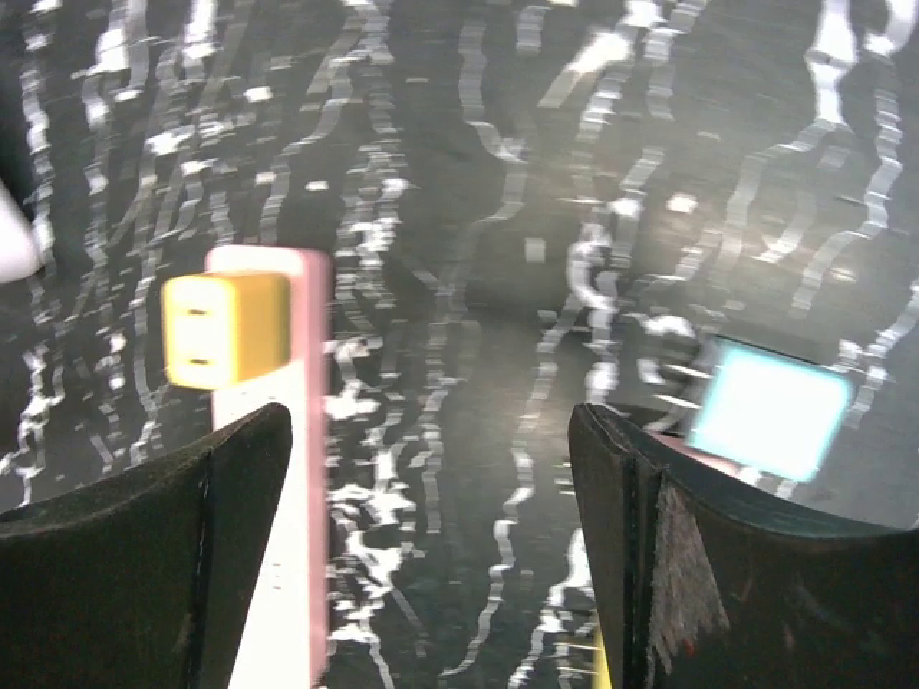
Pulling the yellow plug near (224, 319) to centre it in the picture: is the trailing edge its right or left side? left
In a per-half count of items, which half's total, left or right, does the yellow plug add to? left
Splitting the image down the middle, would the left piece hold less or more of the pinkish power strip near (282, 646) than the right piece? more
